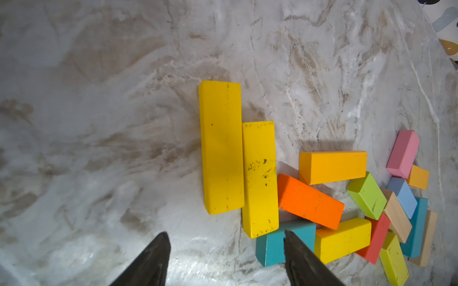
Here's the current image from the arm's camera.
Operator: I'd like to know the width of the yellow block located at (220, 95). [meters]
Robot: That'd be about 0.032 m.
Operator: Is the orange wooden block located at (303, 201) nearer to the camera than the yellow block located at (220, 95), or the other way round?
Robot: The yellow block is nearer.
